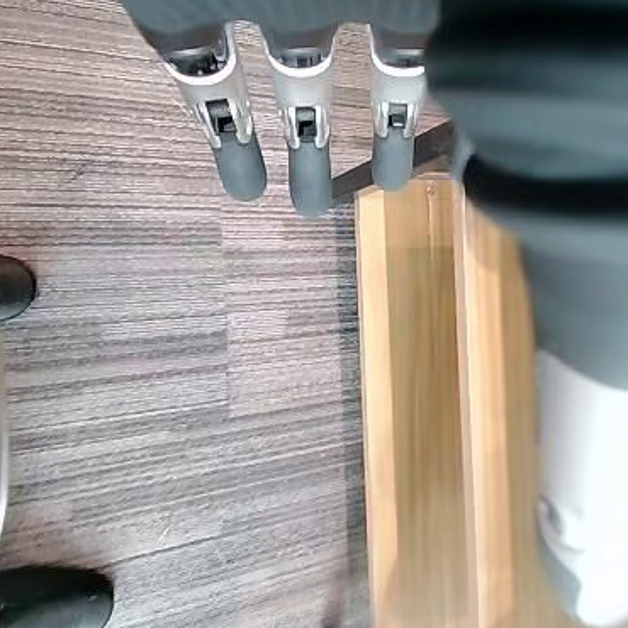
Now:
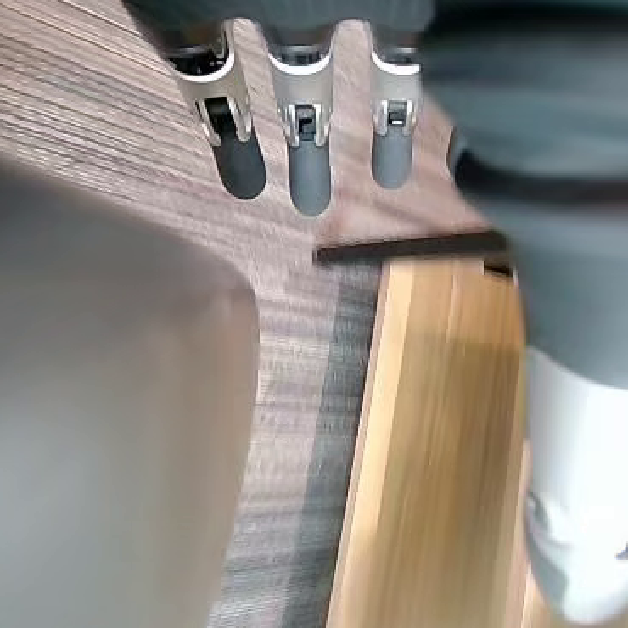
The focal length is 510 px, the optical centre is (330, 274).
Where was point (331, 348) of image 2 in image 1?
[339, 277]
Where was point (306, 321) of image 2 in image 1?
[309, 260]
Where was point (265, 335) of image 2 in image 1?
[275, 279]
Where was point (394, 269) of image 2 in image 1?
[364, 198]
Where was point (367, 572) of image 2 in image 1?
[390, 457]
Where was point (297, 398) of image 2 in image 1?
[316, 325]
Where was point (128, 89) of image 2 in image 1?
[104, 101]
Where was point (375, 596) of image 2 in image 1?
[402, 475]
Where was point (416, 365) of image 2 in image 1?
[403, 279]
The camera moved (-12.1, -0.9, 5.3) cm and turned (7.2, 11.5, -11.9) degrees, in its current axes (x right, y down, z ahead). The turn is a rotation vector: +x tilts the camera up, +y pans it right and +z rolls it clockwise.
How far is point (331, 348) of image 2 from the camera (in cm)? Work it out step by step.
In image 1: (339, 277)
Lens distortion: small
Corrected for the turn = (339, 277) rotated by (-7.2, -11.5, 11.9) degrees = (228, 333)
Shift in x = 228 - 331 = -103 px
Pixels from centre = 228 - 330 = -102 px
Depth = (focal length * move right - pixels from centre * move ahead) / shift = (510 * (-12.1) - (-102) * 5.3) / (-103) = (-6171 - (-540.6)) / (-103) = -5630.4 / (-103) = 54.7 cm
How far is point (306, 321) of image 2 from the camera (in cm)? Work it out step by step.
In image 1: (309, 260)
Lens distortion: small
Corrected for the turn = (309, 260) rotated by (-7.2, -11.5, 11.9) degrees = (201, 309)
Shift in x = 201 - 306 = -105 px
Pixels from centre = 201 - 330 = -129 px
Depth = (focal length * move right - pixels from centre * move ahead) / shift = (510 * (-12.1) - (-129) * 5.3) / (-105) = (-6171 - (-683.7)) / (-105) = -5487.3 / (-105) = 52.3 cm
